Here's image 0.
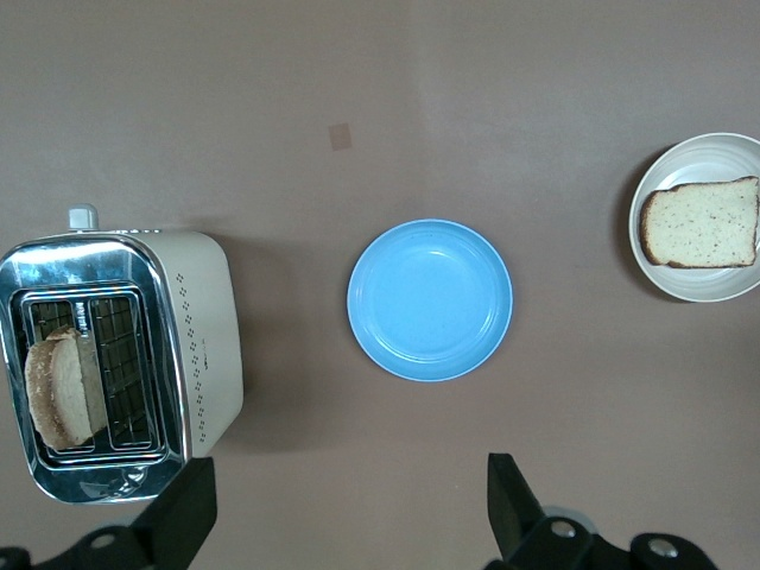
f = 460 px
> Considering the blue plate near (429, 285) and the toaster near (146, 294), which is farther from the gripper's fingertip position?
The blue plate.
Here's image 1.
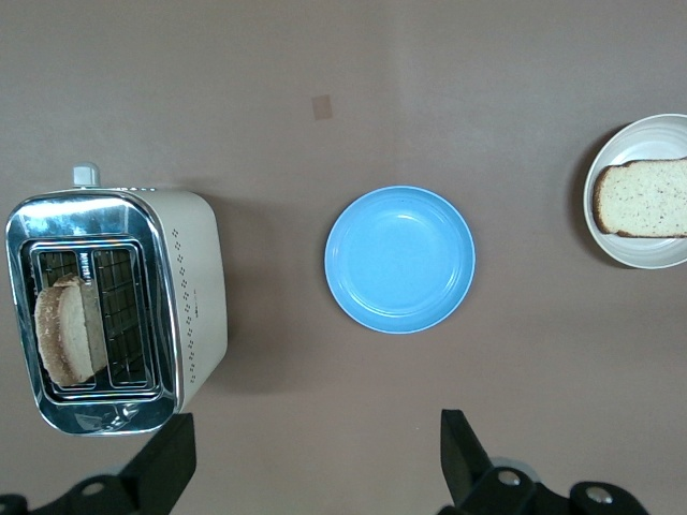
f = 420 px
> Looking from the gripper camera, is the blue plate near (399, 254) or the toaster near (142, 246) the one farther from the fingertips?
The blue plate.
